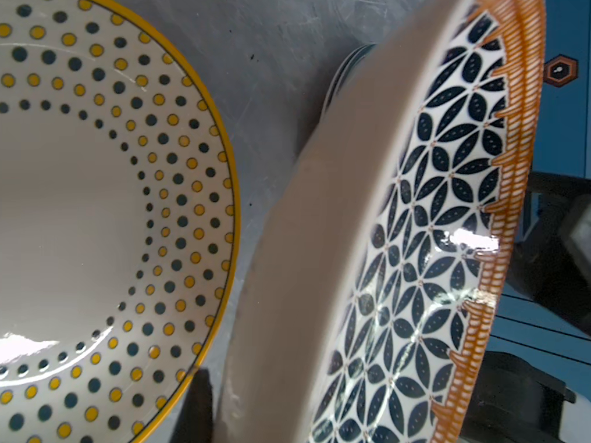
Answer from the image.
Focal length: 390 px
Prompt: What's the camera's distance to pixel (234,47)?
Response: 25.9 cm

Prompt: Which has the larger depth value, pixel (512,409) or pixel (106,77)?
Response: pixel (512,409)

Prompt: How much farther from the camera is pixel (531,177) than pixel (508,72)?
Response: 6.5 cm

Prompt: How far from the camera would you say pixel (175,311) is?
Response: 22.6 cm

Prompt: Quick one: depth of pixel (576,161)?
Response: 67.7 cm

Prompt: Based on this photo, what's the distance between pixel (576,161) and pixel (512,409)?
Response: 41.9 cm

